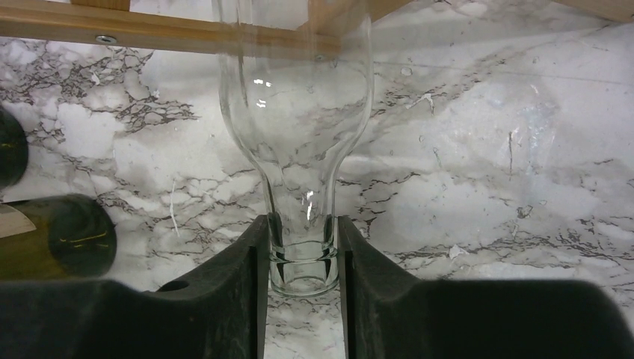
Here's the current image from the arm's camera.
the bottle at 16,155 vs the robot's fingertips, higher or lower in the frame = higher
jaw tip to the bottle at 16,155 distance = 26 cm
